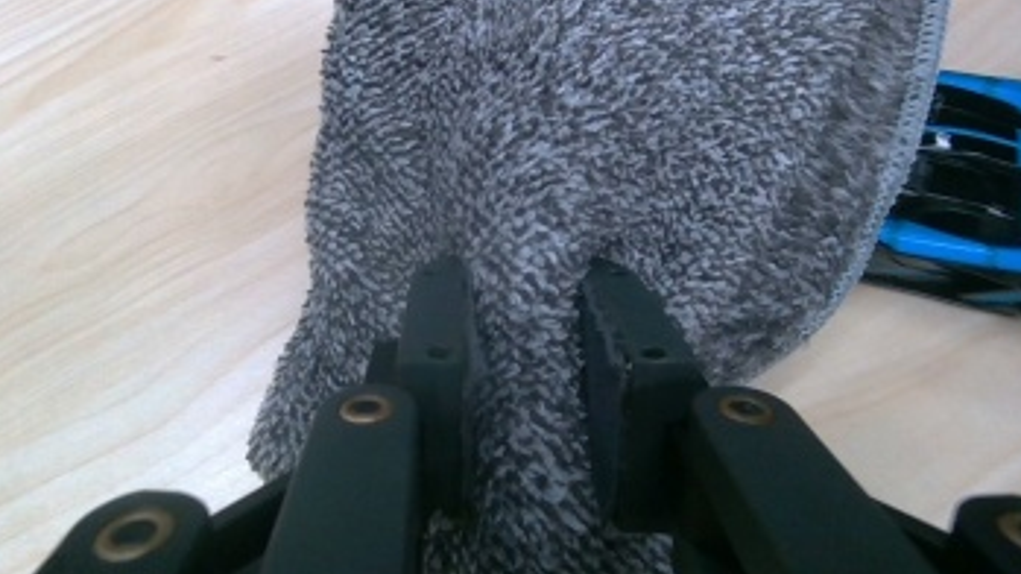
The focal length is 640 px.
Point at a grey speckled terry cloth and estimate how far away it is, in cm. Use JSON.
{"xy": [630, 89], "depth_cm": 9.7}
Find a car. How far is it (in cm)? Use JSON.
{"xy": [978, 238], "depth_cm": 16.9}
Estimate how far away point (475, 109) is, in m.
0.11
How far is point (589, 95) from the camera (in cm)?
9.8
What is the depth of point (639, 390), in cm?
7.3
